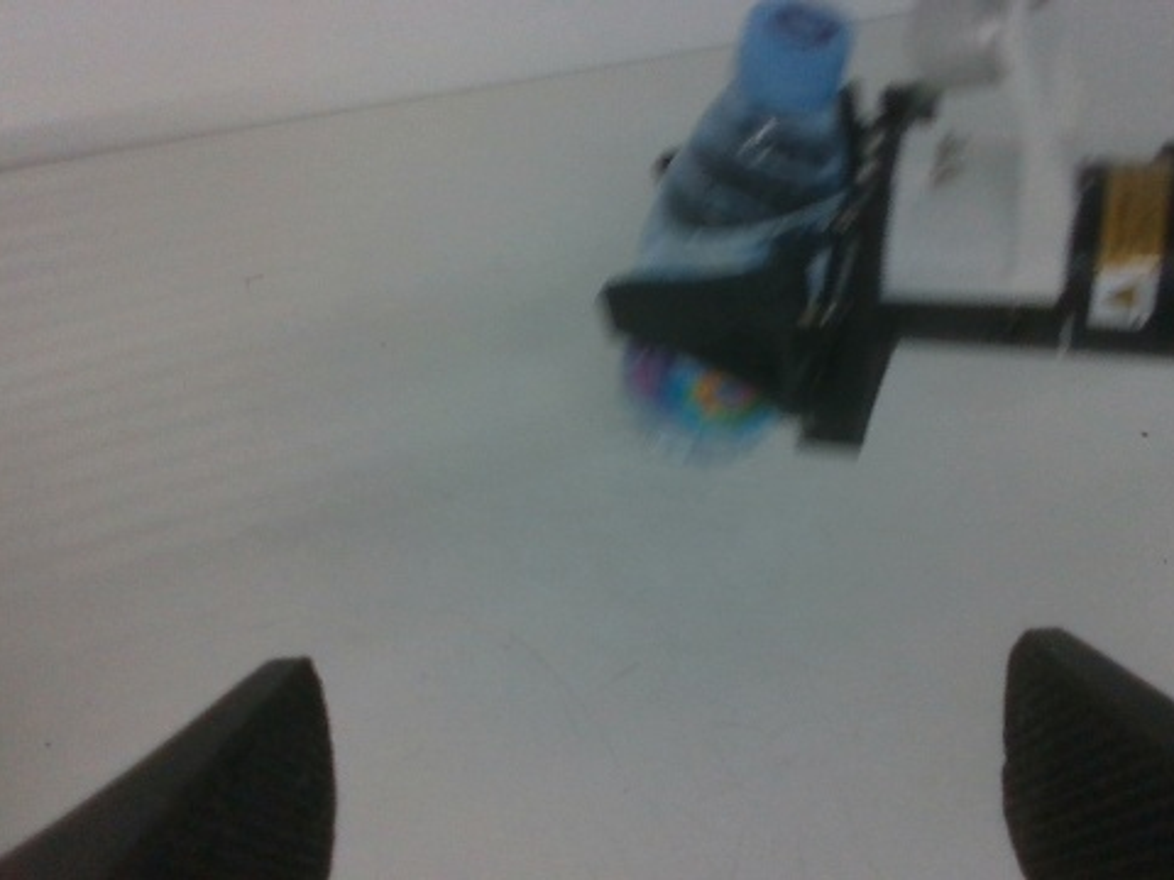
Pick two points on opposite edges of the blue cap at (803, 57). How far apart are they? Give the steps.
Real size ≈ 3.3 cm
Endpoints: (742, 46), (845, 66)
Size in the image = √((845 - 742)² + (66 - 46)²) = 105 px
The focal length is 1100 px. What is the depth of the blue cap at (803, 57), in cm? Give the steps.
Depth = focal length · real size / size in the image = 1100 · 3.3 / 105 = 34.6 cm
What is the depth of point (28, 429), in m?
0.462
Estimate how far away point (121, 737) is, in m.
0.379
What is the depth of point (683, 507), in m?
0.456
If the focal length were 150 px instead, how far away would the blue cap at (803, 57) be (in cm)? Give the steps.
Depth = focal length · real size / size in the image = 150 · 3.3 / 105 = 4.7 cm
